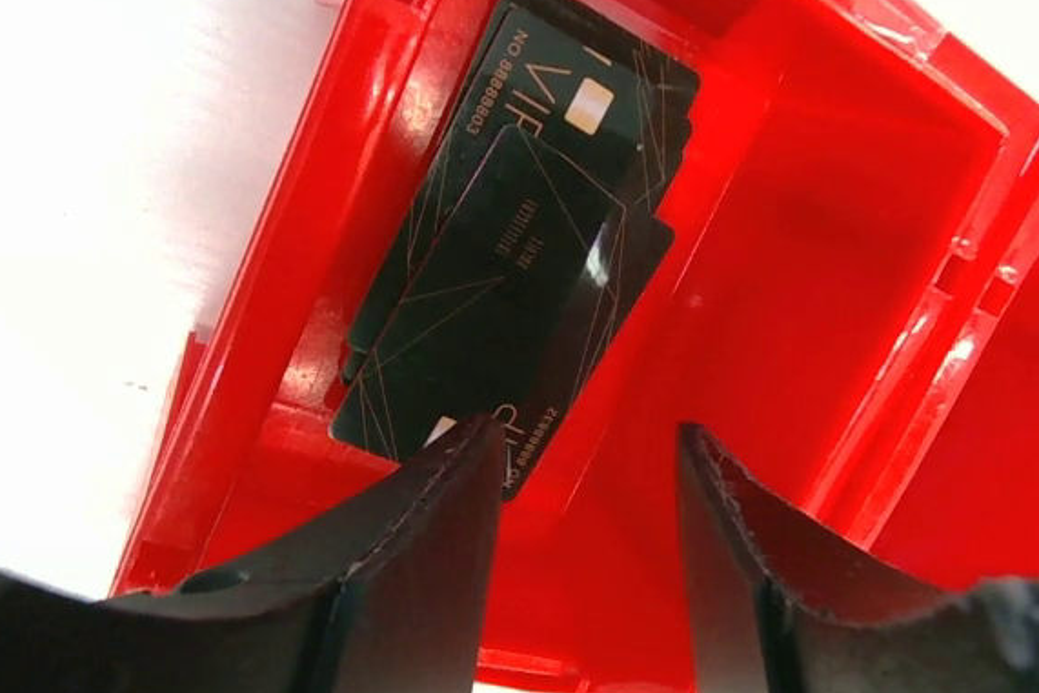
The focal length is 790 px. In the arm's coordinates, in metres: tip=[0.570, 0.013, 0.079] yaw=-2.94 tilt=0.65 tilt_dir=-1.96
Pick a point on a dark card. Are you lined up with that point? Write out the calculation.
Dark card: pixel (453, 362)
Spot straight below the gripper: (508, 343)
Error right in the image ≈ -0.014 m
Error up in the image ≈ -0.003 m
Image right, in the arm's axes = (cos(yaw), sin(yaw)) = (cos(-2.94), sin(-2.94)) = (-0.980, -0.200)
Image up, in the arm's axes = (-sin(yaw), cos(yaw)) = (0.200, -0.980)
Move = error right × image right + error up × image up = -0.014 × (-0.980, -0.200) + (-0.003) × (0.200, -0.980) = (0.013, 0.006) m
Target = tip + move = (0.570, 0.013) + (0.013, 0.006) = (0.583, 0.019) m
Length of the move = √(0.013² + 0.006²) = 0.014 m
Lined up (within 0.02 m)? 0.014 < 0.02, so yes
